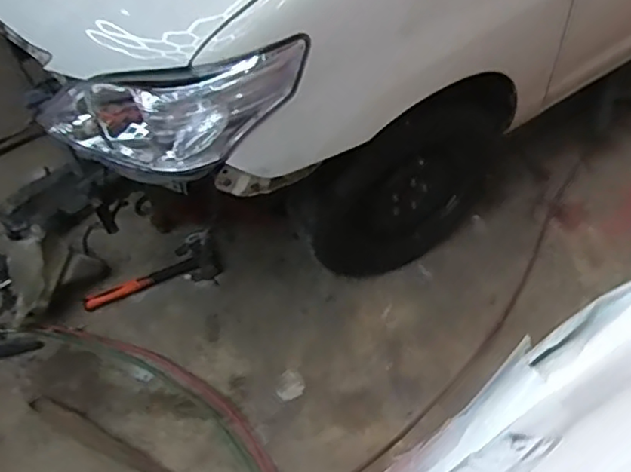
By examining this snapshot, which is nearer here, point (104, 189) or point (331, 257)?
point (104, 189)

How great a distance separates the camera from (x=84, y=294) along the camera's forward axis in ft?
6.10

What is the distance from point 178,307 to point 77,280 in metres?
0.30

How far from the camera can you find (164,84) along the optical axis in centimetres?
116.1

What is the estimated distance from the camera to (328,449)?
1669 mm

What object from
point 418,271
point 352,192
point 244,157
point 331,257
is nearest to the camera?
point 244,157

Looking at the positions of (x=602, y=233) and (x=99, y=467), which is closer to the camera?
(x=99, y=467)

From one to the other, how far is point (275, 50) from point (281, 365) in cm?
91.7

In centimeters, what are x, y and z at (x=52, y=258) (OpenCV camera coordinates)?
(-74.8, 6.2, 182.7)

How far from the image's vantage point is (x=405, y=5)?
1227mm

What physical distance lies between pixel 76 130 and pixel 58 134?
3.7cm

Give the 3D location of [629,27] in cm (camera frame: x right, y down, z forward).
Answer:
(102.5, -68.3, 179.3)

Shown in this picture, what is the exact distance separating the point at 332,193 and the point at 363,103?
288mm

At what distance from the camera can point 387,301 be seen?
1884 millimetres

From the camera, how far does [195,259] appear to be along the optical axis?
188.7 centimetres

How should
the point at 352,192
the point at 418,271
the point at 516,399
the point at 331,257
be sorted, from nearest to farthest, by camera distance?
the point at 516,399 < the point at 352,192 < the point at 331,257 < the point at 418,271

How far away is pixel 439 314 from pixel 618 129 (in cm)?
118.4

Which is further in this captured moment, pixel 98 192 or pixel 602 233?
pixel 602 233

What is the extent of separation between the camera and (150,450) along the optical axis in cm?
161.4

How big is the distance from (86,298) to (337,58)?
110.9 centimetres

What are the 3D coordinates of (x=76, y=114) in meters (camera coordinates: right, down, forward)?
(-0.495, -0.256, 1.301)

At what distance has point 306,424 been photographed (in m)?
1.70

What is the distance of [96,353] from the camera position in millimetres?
1786
